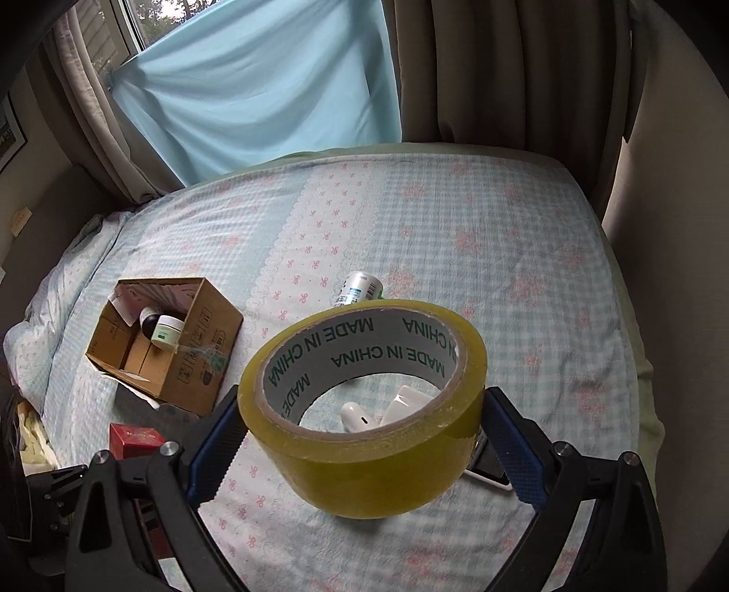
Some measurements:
Which of the point at 478,264 and the point at 300,226 is at the greater distance from the camera? Return JSON. -> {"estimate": "point at 300,226"}
The point at 432,332 — depth (centimeters)? Return JSON. -> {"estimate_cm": 12.4}
Distance of the point at 375,404 relative to the point at 478,264 (centimeters)? Return JSON. -> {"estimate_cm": 22.6}
How far does the camera sit from the point at 390,344 (centimeters)? Return JSON. -> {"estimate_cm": 14.3}
Depth reading at the point at 375,404 (centimeters)? Return JSON. -> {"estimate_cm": 29.8}
How far away from the viewer does the point at 521,198 sit (centimeters)? Return JSON. -> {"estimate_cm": 40.4}
From the point at 521,198, how far is the point at 390,344 (centimeters)? Return JSON. -> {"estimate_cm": 42.6}
